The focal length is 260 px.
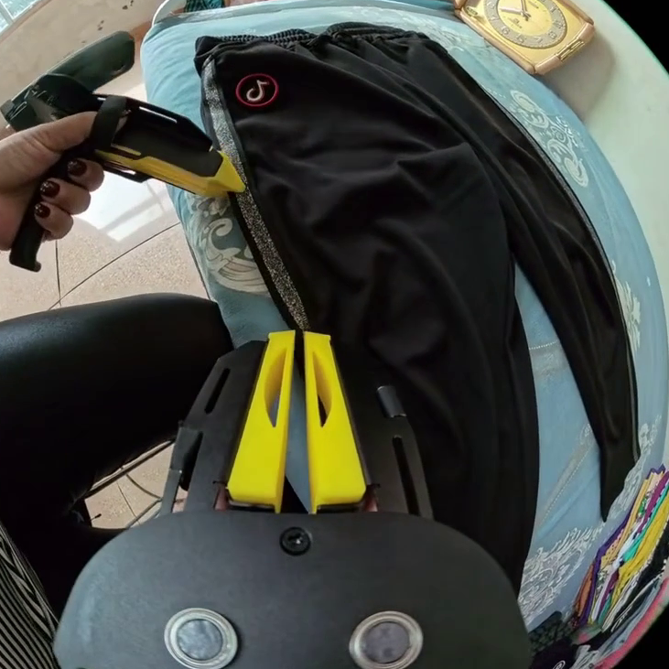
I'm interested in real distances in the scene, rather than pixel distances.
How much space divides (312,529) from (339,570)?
1.1 cm

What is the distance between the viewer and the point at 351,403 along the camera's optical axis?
3.36 inches

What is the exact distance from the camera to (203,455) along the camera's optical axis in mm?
61

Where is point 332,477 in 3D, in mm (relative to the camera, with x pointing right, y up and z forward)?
(0, -38, 63)

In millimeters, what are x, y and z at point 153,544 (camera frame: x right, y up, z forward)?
(-37, -45, 34)

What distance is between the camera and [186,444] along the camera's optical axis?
63mm

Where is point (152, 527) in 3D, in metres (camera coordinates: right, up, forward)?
(-0.038, -0.043, 0.037)

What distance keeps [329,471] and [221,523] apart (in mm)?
31

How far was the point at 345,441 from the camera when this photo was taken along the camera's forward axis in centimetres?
7.3

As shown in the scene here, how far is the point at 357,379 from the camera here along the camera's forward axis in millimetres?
95

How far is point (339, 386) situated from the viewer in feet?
0.300

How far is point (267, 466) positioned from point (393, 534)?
37 millimetres

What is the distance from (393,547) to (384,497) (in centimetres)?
1.6

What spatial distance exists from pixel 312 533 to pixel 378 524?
1.5 centimetres

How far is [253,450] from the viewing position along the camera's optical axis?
0.065m

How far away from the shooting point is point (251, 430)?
0.071 m

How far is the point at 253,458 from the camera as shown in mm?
63
